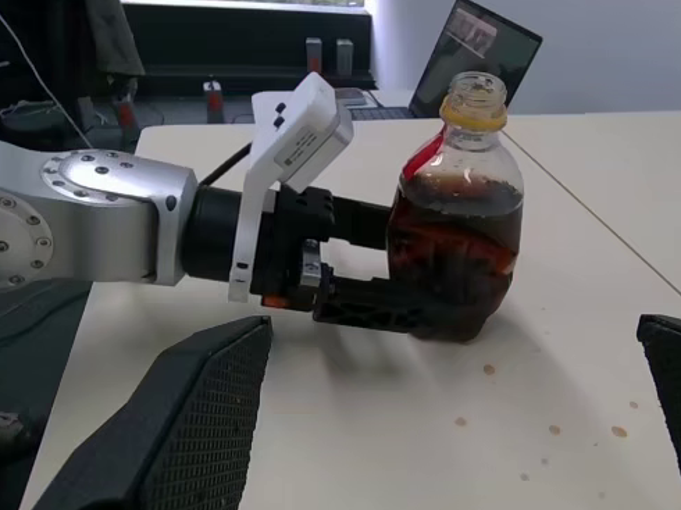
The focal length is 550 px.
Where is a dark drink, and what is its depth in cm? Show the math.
Pixel: (455, 228)
Edges: (389, 250), (513, 263)
Span in pixels = √((513 − 389)² + (263 − 250)²) = 125 px
Physical span ≈ 6.6 cm
Depth = focal length × physical span / span in pixels = 550 × 6.6 / 125 = 29.0 cm
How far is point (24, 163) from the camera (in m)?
0.232
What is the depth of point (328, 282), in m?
0.261
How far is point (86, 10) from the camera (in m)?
1.337
